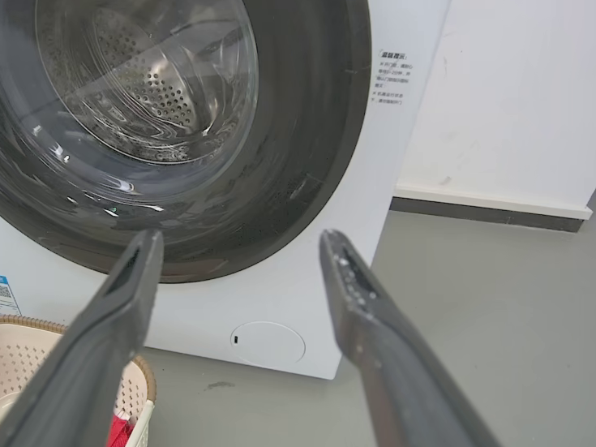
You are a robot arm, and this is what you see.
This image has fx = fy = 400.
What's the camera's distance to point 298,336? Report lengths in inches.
Roughly 24.1 inches.

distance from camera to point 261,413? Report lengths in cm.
Roughly 63.1 centimetres from the viewpoint.

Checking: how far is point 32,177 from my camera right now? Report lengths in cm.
Roughly 44.6 centimetres from the viewpoint.

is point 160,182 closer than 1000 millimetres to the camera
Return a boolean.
True

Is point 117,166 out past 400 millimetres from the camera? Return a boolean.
True

